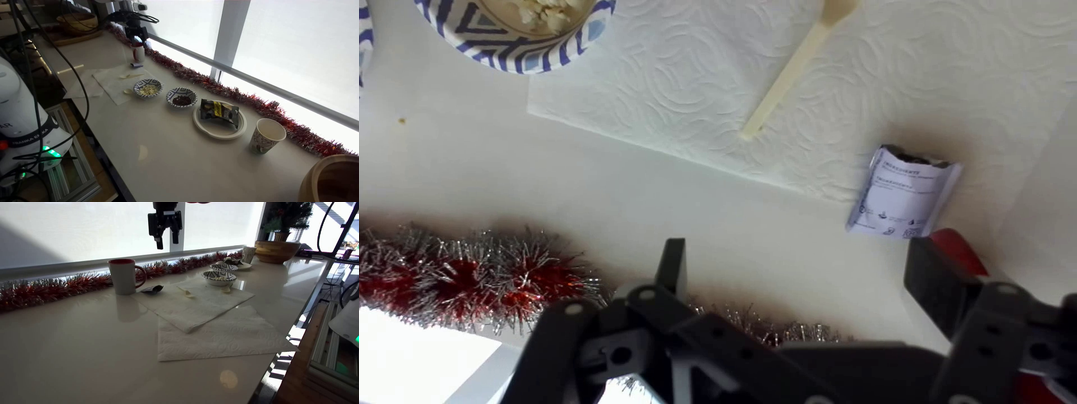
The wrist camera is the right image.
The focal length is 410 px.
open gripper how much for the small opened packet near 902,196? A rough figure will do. about 6 cm
